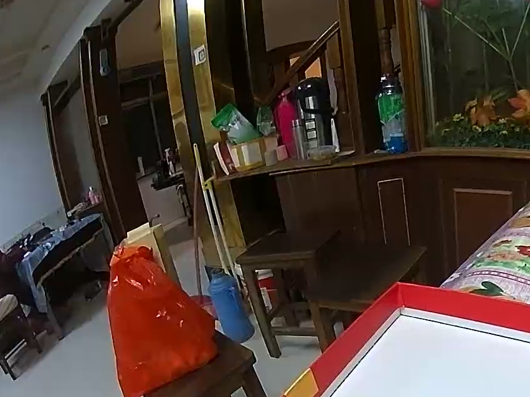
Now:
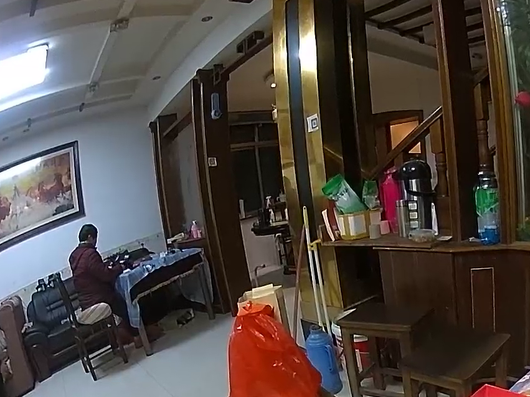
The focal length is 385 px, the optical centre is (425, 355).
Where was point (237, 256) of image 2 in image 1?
[137, 214]
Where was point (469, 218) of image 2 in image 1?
[373, 129]
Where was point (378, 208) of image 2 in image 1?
[274, 134]
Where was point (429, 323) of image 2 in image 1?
[336, 246]
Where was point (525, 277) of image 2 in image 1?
[438, 185]
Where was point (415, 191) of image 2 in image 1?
[312, 109]
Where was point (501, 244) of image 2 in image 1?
[409, 152]
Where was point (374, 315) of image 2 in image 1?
[275, 246]
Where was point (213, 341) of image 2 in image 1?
hidden
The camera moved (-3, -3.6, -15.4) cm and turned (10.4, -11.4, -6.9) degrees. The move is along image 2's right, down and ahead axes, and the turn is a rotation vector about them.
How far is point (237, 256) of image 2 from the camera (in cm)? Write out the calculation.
In image 1: (137, 214)
Lens distortion: too large to triangulate
Depth ≈ 333.0 cm
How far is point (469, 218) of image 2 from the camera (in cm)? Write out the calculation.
In image 1: (373, 129)
Lens distortion: too large to triangulate
Depth ≈ 166.1 cm
